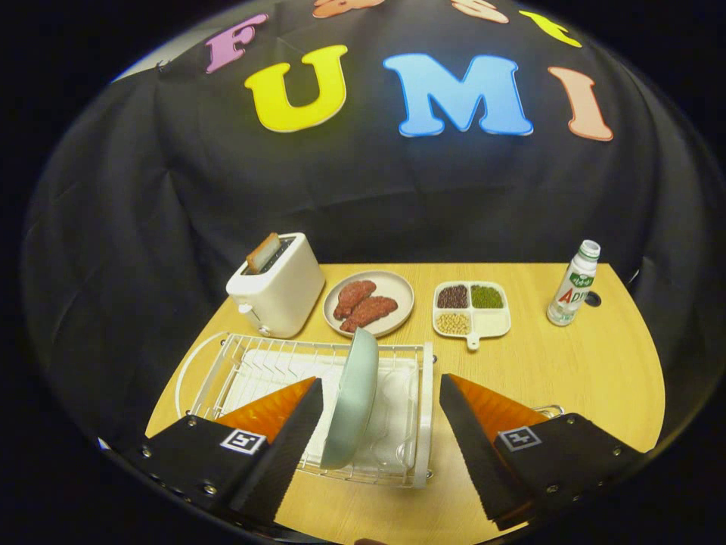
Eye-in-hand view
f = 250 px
What's the depth of the round beige dish located at (369,302) in this frame?
52.8cm.
What's the distance to the light wooden counter located at (575,362) from the camera position?
28.9cm.
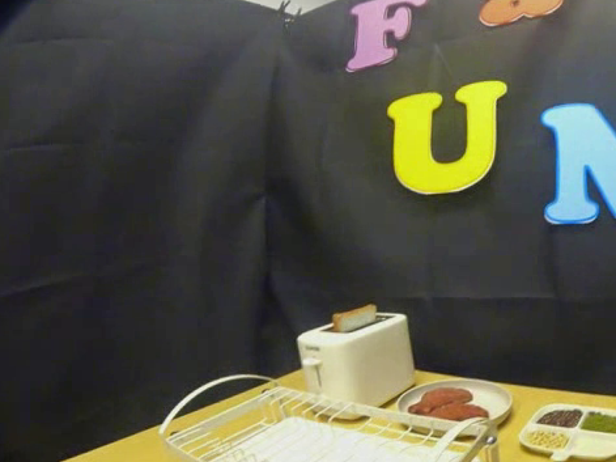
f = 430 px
What's the depth of the white toaster located at (355,357) in this frame?
69.0cm.
What's the distance to the spot at (229,356) from the camera position?
121.3cm.
